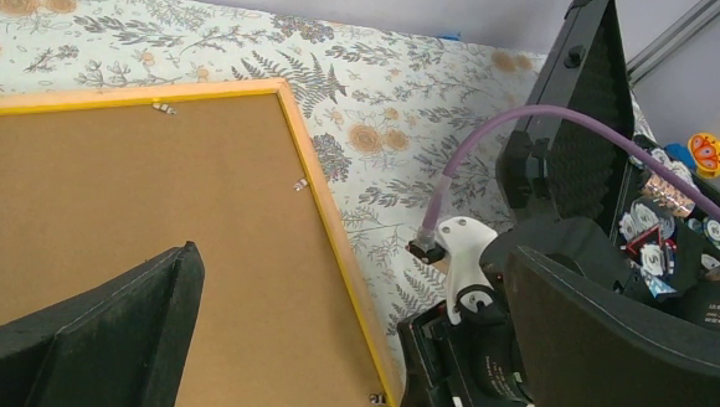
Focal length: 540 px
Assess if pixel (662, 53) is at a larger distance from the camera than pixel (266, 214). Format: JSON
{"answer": true}
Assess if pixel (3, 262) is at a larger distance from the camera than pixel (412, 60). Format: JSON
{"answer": false}
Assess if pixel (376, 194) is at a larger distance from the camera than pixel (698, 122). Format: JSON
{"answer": false}
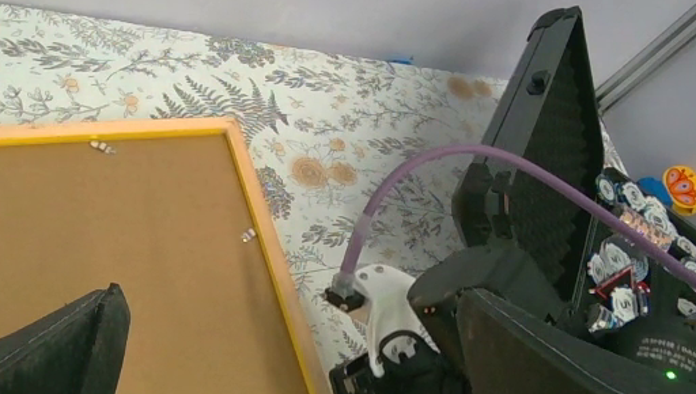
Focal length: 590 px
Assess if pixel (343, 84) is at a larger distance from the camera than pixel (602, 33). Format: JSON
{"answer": false}
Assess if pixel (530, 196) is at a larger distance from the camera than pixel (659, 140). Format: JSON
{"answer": false}
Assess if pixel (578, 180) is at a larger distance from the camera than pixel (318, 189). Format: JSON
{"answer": true}
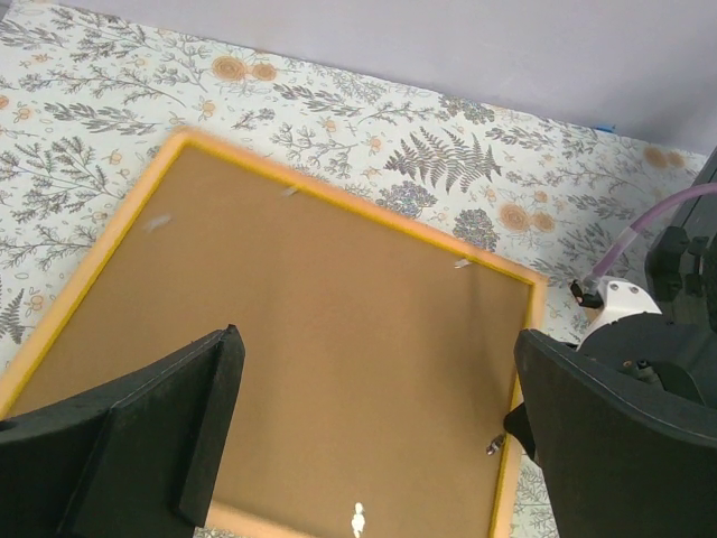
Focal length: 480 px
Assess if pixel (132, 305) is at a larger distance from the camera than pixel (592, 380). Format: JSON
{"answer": true}
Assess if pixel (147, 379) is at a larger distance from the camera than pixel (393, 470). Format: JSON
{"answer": false}
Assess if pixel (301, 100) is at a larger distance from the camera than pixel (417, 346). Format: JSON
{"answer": true}
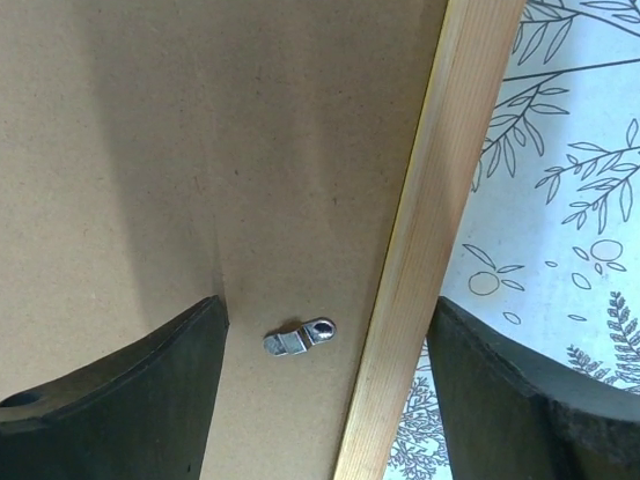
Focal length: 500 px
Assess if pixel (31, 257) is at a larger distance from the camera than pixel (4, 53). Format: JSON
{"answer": true}
